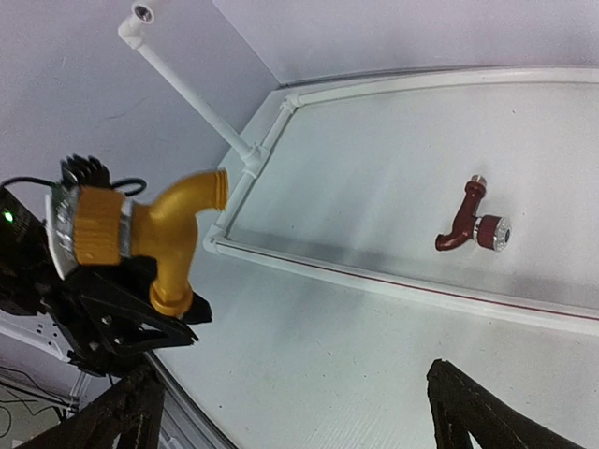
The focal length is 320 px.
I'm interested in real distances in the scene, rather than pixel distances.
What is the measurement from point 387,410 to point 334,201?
0.319 meters

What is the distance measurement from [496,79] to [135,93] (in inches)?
28.60

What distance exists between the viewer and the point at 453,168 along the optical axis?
16.16 inches

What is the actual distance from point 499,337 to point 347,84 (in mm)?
588

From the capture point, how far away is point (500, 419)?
0.057 m

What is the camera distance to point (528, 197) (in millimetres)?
325

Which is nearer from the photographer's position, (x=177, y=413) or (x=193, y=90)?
(x=177, y=413)

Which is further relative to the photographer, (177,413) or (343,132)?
(343,132)

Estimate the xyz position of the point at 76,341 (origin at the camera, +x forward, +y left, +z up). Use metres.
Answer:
(0.187, 0.157, -0.085)

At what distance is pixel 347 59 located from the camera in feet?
2.240

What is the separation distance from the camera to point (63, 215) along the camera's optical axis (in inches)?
5.17

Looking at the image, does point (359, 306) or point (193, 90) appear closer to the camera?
point (359, 306)

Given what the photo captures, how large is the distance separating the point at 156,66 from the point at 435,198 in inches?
19.10

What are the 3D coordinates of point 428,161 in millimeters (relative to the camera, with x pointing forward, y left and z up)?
(443, -200, 94)

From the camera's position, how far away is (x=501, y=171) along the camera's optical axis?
36.3cm

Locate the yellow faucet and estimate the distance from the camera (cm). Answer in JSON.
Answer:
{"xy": [159, 234], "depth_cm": 14.7}

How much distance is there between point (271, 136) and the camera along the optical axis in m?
0.691

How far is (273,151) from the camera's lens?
687mm
